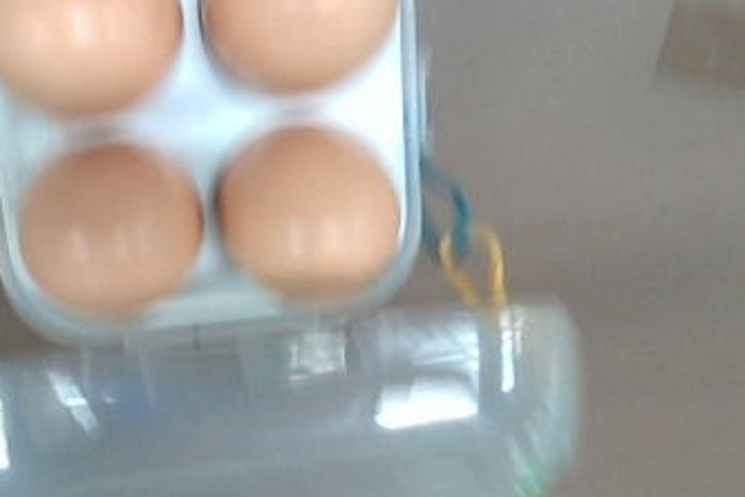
The physical width of the rounded brown egg at pixel (108,220) comes out to 4.3 cm.
